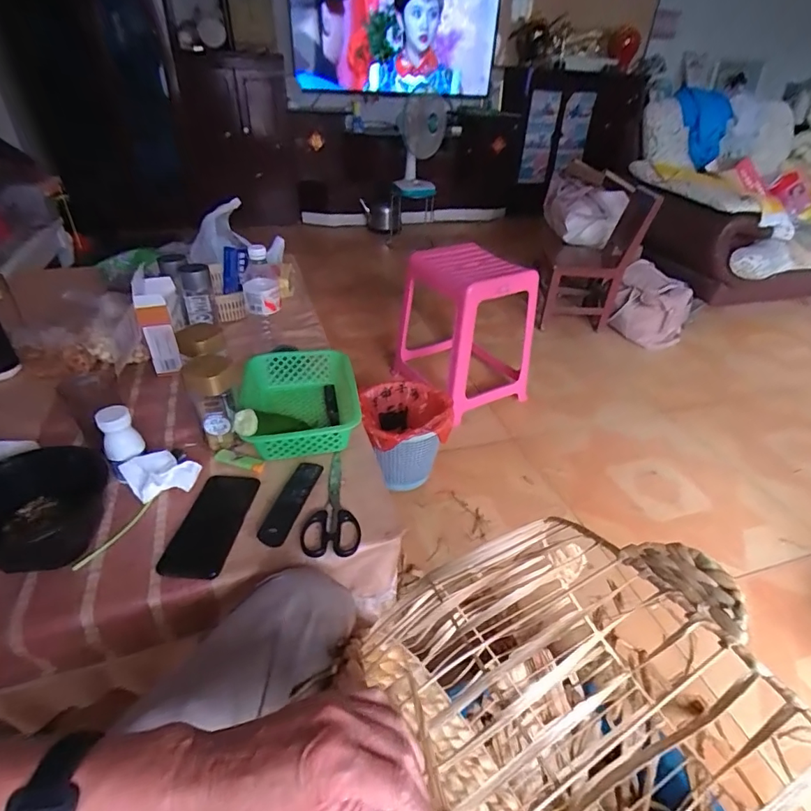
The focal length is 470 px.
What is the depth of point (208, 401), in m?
0.691
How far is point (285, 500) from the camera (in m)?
0.644
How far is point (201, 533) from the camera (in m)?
0.622
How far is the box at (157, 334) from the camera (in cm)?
88.1
